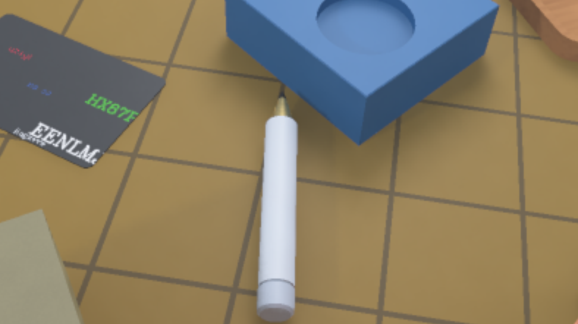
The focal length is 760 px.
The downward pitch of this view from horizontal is 52 degrees.
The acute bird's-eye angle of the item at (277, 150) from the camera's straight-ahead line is 1 degree.
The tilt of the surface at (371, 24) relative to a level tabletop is 0 degrees.
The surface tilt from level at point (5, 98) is 0 degrees.
